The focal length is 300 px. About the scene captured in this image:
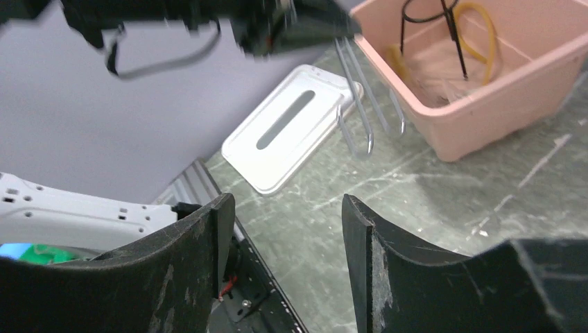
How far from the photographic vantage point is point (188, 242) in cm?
9.2

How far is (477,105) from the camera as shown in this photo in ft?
1.044

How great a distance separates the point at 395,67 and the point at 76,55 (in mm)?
557

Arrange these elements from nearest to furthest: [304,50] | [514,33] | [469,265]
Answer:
1. [469,265]
2. [304,50]
3. [514,33]

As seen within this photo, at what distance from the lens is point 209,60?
620 millimetres

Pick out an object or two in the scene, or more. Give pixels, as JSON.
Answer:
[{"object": "black wire ring stand", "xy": [430, 14]}]

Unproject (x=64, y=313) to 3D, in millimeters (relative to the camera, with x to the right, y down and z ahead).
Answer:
(-36, 23, 46)

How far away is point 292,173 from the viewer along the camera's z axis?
22.19 inches

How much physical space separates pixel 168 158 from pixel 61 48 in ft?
0.923

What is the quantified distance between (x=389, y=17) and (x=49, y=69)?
0.570m

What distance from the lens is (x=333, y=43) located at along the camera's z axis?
0.824 ft

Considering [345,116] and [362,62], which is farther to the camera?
[362,62]

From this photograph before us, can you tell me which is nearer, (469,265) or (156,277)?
(469,265)

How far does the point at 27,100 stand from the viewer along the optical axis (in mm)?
495

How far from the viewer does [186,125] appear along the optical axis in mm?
669

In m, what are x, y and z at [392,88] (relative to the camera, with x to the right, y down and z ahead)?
(0.117, -0.096, 0.378)

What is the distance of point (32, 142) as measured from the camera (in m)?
0.529

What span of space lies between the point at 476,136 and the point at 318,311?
0.316 metres
